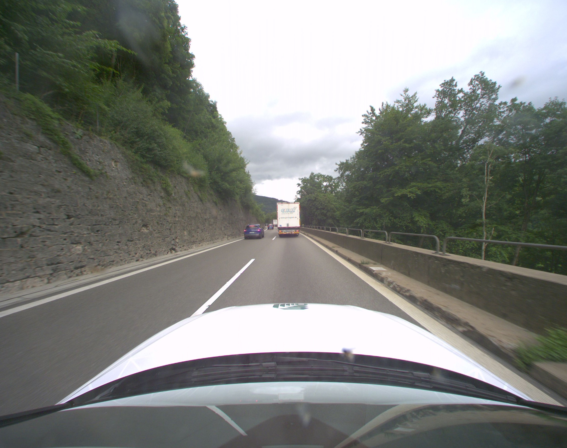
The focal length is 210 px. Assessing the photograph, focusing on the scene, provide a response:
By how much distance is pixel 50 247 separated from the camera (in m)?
5.70

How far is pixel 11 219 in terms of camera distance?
506 centimetres

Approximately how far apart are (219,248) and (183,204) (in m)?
3.62

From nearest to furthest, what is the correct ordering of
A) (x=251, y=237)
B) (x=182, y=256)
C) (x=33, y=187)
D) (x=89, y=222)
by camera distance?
(x=33, y=187) < (x=89, y=222) < (x=182, y=256) < (x=251, y=237)

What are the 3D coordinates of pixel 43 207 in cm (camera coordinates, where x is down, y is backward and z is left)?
(-40, -577, 665)

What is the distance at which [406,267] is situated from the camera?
561 cm

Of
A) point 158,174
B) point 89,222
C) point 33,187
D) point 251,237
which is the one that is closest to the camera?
point 33,187

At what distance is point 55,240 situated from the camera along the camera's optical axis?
5865 mm

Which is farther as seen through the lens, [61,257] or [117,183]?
[117,183]

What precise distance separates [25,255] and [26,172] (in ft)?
7.23

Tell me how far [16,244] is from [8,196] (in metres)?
1.16

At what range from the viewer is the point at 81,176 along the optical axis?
281 inches

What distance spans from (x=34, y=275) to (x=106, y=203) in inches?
135

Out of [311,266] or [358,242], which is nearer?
[311,266]

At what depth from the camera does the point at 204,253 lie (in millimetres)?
11783

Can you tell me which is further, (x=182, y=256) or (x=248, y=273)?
(x=182, y=256)

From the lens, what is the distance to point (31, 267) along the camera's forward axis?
203 inches

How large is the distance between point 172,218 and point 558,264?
167ft

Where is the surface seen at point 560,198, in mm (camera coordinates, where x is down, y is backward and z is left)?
(-2379, -20795, -26780)

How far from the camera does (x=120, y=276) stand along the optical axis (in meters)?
6.50

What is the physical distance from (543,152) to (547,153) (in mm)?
4744

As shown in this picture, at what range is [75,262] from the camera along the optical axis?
20.2 feet

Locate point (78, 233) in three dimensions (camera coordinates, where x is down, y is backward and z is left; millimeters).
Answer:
(317, -6562, 6455)
